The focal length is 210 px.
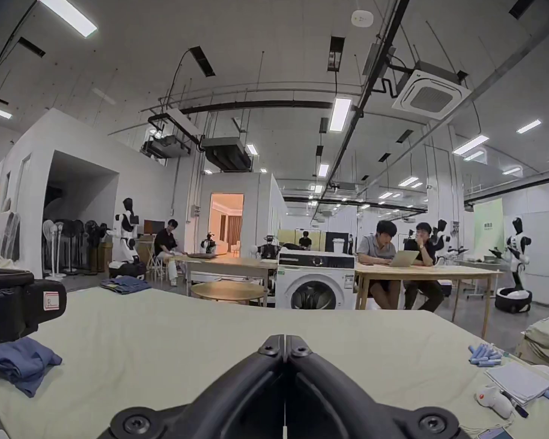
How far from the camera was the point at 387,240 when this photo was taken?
85.55 inches

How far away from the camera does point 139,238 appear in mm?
4753

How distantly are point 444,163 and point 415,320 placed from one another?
23.070ft

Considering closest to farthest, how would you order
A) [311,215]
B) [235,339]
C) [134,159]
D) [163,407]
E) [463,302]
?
[163,407] → [235,339] → [463,302] → [134,159] → [311,215]

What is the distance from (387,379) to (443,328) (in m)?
0.565

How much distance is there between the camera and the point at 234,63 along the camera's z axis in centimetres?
457.2

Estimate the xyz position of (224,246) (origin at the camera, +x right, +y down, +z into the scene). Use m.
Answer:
(-1.698, 0.876, 7.024)

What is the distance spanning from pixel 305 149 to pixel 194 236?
6.187 m

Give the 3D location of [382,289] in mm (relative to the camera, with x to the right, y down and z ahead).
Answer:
(1153, 733, 2010)

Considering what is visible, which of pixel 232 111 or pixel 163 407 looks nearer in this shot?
pixel 163 407

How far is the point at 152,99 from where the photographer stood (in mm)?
5744

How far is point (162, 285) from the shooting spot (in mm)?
3489

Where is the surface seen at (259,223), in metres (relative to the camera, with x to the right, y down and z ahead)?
(-0.463, 0.115, 6.742)

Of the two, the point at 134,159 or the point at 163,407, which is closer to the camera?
the point at 163,407

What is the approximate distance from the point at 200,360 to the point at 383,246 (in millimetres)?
2259

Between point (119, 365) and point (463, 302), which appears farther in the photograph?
point (463, 302)

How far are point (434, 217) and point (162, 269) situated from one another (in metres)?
7.595

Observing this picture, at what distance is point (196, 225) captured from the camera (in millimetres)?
6753

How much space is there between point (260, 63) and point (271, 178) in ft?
11.688

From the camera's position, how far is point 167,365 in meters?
0.435

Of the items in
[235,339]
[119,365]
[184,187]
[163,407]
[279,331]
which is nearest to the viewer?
[163,407]

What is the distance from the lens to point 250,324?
828 millimetres

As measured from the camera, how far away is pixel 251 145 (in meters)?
9.058
